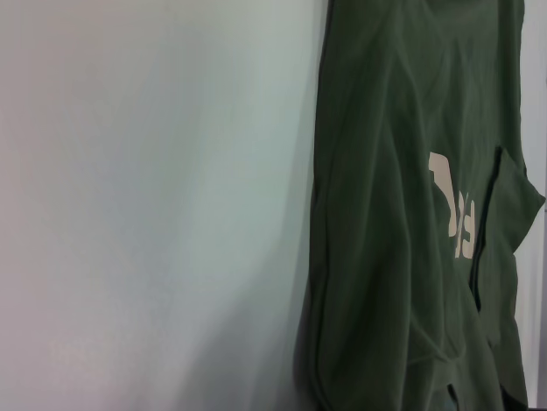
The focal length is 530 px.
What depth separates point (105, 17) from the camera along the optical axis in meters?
0.118

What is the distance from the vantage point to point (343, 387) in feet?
0.635

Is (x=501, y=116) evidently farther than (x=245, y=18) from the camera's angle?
Yes

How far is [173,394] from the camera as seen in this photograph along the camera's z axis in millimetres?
137

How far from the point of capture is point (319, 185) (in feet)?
0.668

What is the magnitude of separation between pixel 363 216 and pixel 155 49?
0.106 metres

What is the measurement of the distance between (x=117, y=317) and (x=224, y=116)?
6.5cm

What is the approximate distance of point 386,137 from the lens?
223mm

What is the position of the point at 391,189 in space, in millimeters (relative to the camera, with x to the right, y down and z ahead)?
(48, -6, 216)

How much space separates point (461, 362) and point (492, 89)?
0.230 m

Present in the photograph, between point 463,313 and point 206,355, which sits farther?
point 463,313

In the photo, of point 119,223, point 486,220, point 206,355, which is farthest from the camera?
point 486,220

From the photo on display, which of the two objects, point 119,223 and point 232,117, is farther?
point 232,117

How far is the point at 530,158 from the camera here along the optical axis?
0.698 m

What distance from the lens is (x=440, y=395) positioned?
12.41 inches

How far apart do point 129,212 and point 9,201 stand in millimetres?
29

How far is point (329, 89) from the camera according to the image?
20.7cm

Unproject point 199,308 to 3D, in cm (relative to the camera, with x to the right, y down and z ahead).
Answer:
(-2.0, 2.8, 14.5)

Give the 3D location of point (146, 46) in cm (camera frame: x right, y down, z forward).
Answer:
(-3.0, -3.8, 12.8)

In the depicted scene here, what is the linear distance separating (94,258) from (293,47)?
10.8 cm

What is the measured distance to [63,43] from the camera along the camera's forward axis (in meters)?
0.109

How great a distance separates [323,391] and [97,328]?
0.350ft

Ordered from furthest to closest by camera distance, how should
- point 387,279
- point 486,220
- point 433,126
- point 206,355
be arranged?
point 486,220
point 433,126
point 387,279
point 206,355
